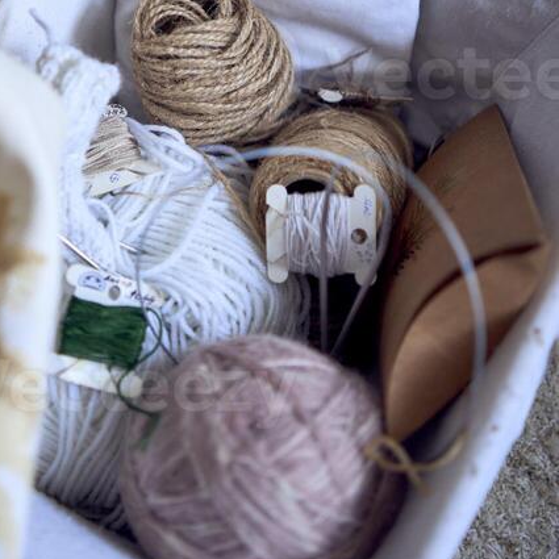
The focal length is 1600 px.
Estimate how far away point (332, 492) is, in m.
0.443
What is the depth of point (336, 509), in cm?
44.3
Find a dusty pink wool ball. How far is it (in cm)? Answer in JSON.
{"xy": [258, 472], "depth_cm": 43.8}
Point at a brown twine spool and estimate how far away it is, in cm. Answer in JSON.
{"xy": [209, 59], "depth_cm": 51.3}
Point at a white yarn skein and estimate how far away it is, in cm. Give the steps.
Position in the image: (163, 259)
Opposite edges: (120, 524), (167, 129)
Size in pixels = √((167 − 120)² + (524 − 129)²) = 398 px
Actual size ≈ 12.4 cm
Depth = focal length × actual size ÷ size in pixels = 1600 × 12.4 ÷ 398 = 49.8 cm
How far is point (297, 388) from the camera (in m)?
0.447
